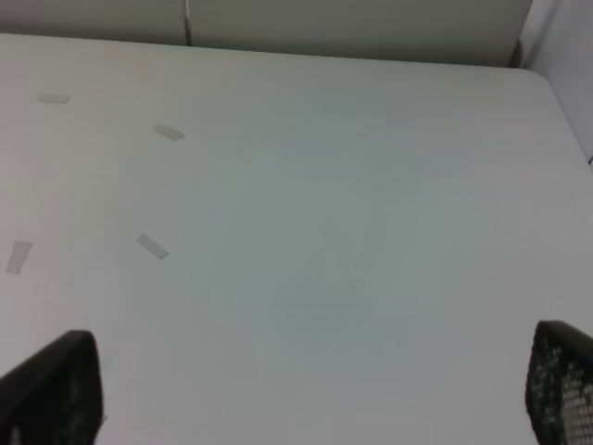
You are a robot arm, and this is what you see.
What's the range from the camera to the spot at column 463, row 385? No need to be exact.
0.40 meters.

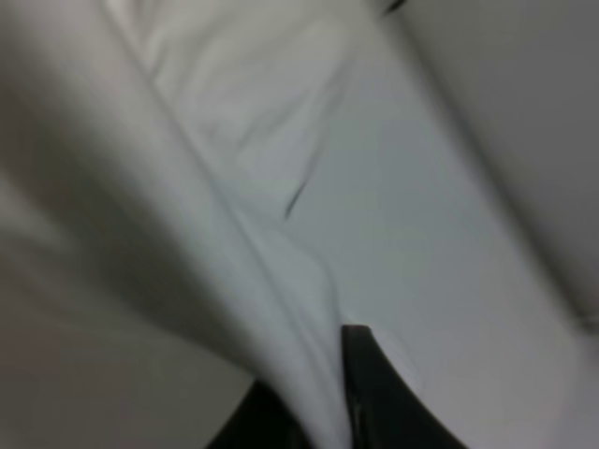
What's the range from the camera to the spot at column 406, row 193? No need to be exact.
0.45 meters.

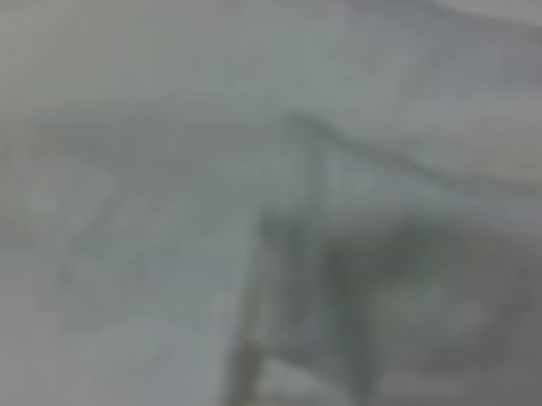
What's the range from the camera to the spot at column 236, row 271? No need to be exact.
0.24 meters.

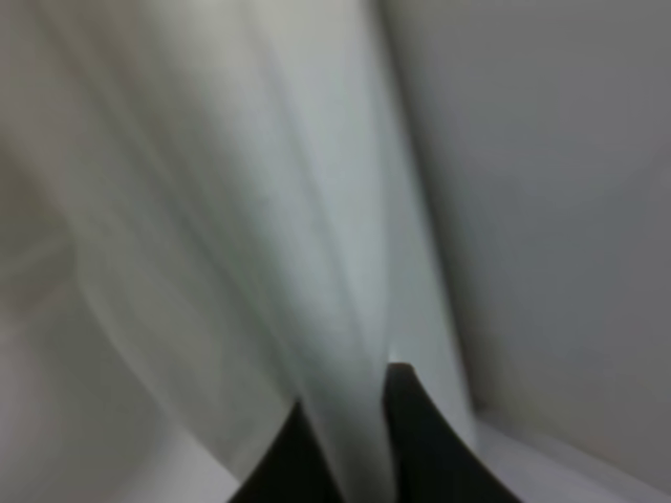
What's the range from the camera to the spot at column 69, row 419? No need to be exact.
0.30 meters.

